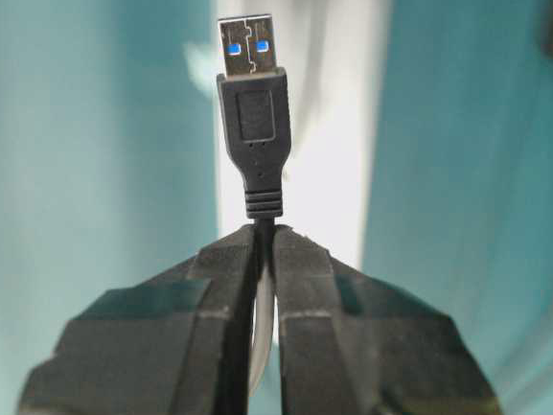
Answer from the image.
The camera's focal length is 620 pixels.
Checking the point at (137, 169) against the point at (65, 412), the one with less depth is the point at (65, 412).
In this image, the depth of the point at (404, 213) is roughly 12.8 inches.
From the point at (549, 374) to the point at (47, 334) it is 12.5 inches.
Going straight from the point at (404, 213) to the point at (530, 8) covers 4.4 inches.
Weighing the point at (47, 334) against the point at (382, 378) for camera distance, the nearer is the point at (382, 378).
From where the picture was taken, the point at (530, 8) is about 11.1 inches away.
